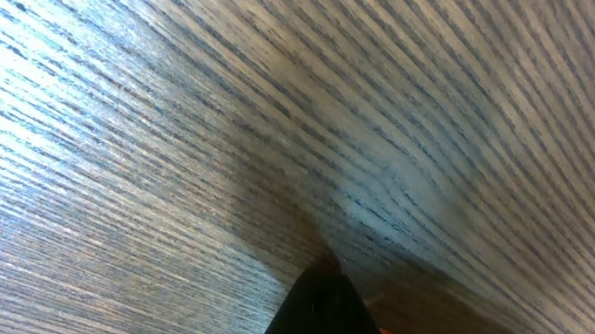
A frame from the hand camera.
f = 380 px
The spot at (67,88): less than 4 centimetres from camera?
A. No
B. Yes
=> A
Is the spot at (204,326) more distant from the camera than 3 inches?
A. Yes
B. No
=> A
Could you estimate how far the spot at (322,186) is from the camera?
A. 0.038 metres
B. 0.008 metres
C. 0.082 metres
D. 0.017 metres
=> C
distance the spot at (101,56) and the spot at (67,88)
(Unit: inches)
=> 0.3 inches.
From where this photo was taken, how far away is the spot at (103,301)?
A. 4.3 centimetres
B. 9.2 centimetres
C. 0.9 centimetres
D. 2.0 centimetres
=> B
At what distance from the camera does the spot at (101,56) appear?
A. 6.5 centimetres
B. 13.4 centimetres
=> A
